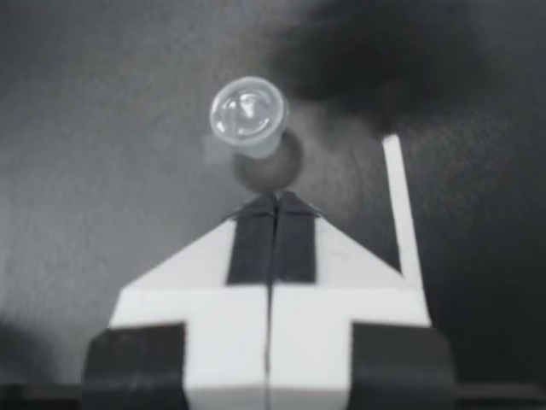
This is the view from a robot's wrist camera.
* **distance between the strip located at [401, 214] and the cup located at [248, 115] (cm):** 10.4
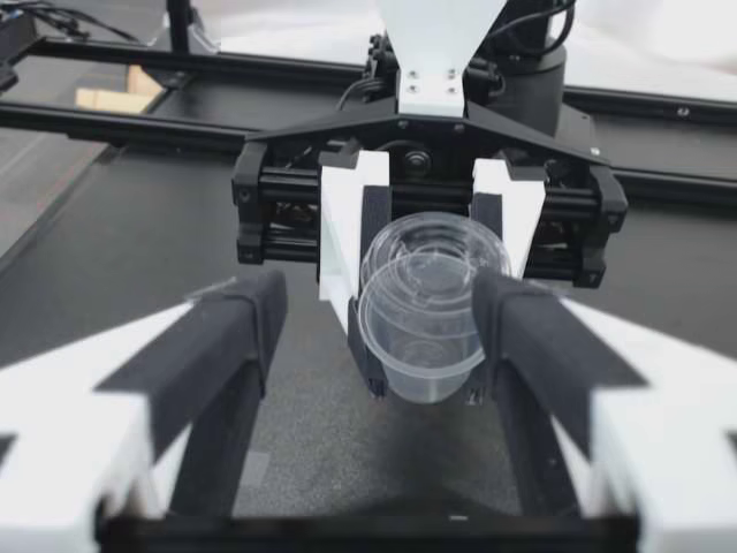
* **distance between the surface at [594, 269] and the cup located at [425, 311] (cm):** 11.3
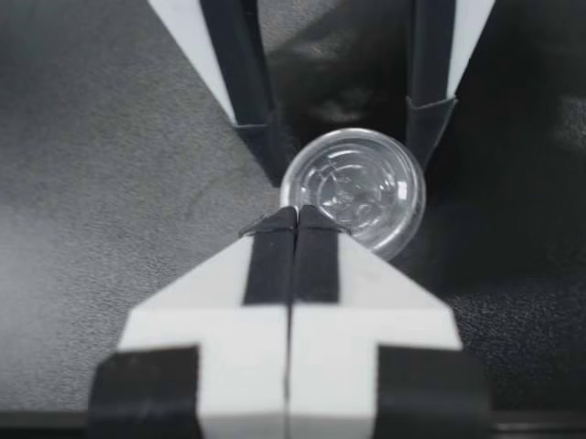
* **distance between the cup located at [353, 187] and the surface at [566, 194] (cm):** 7.4
